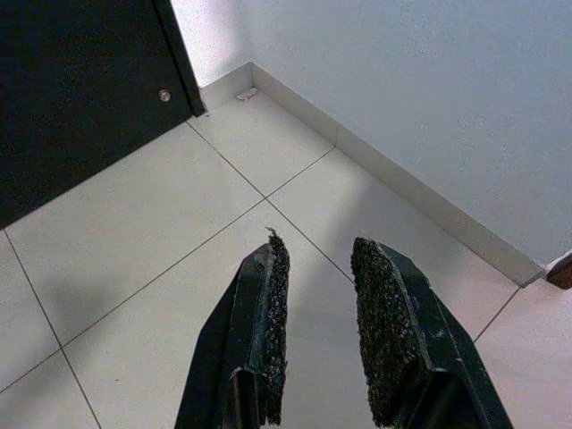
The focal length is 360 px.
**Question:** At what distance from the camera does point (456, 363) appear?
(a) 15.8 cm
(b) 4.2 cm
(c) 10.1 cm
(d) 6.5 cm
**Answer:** (d) 6.5 cm

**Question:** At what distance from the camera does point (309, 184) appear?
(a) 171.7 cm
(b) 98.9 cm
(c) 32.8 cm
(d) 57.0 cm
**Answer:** (b) 98.9 cm

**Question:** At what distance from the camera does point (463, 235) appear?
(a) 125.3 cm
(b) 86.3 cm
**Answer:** (b) 86.3 cm

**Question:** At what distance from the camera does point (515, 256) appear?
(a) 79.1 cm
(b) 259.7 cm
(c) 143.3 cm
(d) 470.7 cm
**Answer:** (a) 79.1 cm

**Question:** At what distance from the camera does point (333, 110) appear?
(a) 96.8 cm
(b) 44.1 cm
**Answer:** (a) 96.8 cm

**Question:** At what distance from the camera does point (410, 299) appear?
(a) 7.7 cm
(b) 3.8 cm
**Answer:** (a) 7.7 cm

